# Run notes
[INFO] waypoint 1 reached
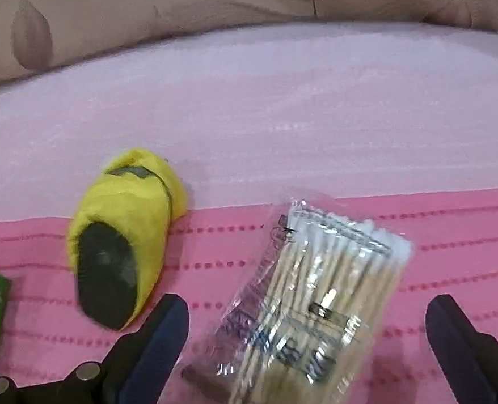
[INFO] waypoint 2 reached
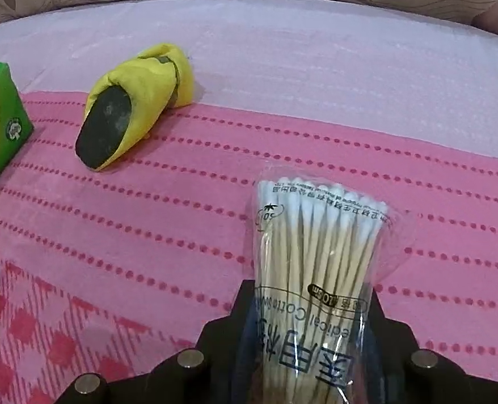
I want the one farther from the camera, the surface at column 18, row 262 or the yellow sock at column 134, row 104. It would be the yellow sock at column 134, row 104.
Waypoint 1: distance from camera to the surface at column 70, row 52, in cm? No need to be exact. The camera is 31 cm from the surface at column 70, row 52.
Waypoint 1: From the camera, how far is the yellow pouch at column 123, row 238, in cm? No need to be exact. The camera is 15 cm from the yellow pouch at column 123, row 238.
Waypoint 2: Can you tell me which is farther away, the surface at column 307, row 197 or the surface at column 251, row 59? The more distant is the surface at column 251, row 59.
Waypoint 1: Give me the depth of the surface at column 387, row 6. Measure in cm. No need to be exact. Around 28 cm.
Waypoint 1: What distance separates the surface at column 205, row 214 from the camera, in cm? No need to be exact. 18 cm or so.
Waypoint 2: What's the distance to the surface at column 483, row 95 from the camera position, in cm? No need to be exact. 20 cm, roughly.
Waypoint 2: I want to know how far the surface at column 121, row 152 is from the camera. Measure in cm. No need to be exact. Close to 17 cm.
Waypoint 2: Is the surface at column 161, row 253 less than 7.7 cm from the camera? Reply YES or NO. NO
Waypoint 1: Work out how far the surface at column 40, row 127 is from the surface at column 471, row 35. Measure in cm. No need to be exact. Around 42 cm.
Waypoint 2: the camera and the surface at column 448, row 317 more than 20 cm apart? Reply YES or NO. NO
